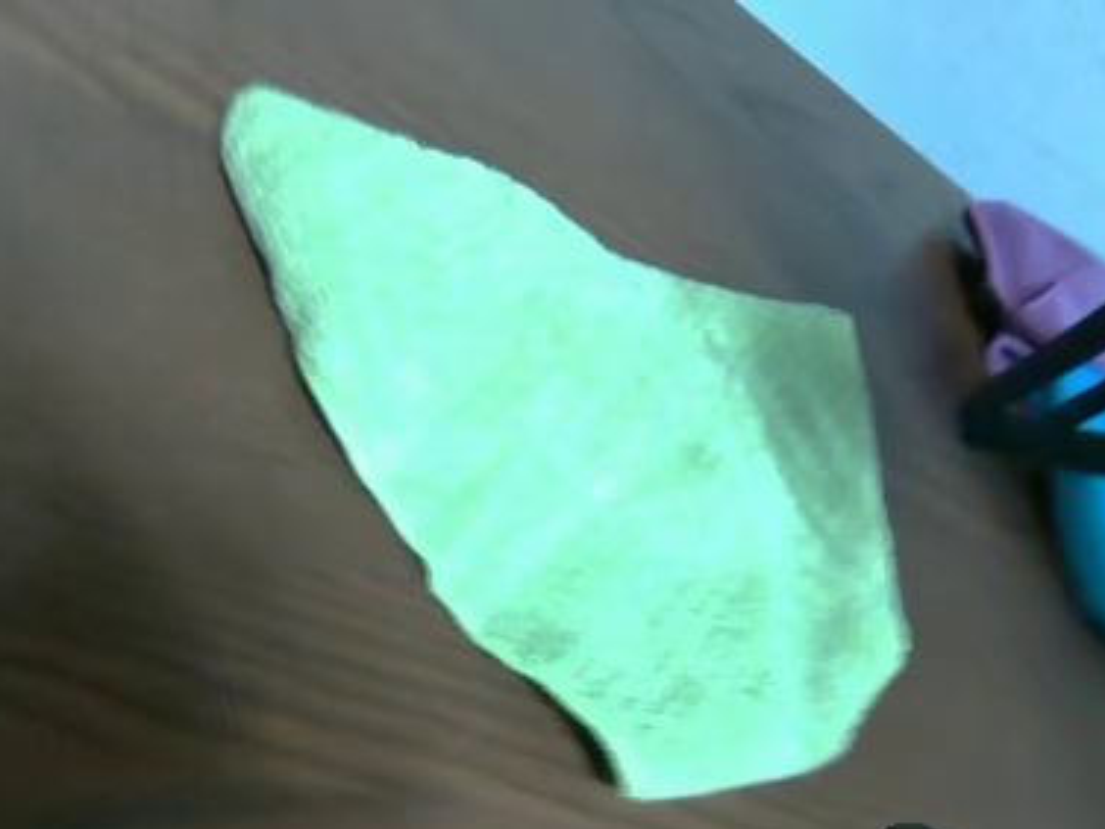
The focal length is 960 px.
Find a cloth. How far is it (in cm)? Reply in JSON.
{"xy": [598, 415], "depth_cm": 30.9}
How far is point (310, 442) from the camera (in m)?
0.260
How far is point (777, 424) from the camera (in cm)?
37.7
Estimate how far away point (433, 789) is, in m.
0.240
